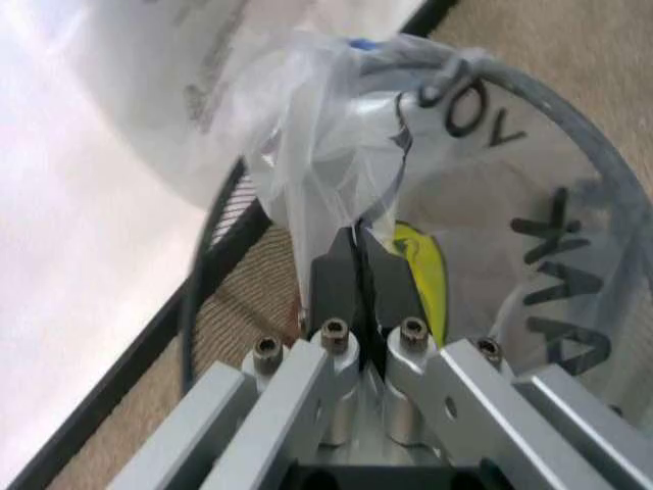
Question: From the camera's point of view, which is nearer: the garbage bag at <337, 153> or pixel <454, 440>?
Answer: pixel <454, 440>

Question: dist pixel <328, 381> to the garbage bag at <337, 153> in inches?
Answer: 3.8

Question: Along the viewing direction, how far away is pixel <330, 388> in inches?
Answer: 3.4

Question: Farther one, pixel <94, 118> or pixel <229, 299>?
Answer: pixel <229, 299>

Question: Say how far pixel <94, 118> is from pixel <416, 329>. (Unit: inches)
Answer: 13.2

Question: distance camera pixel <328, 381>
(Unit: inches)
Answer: 3.3

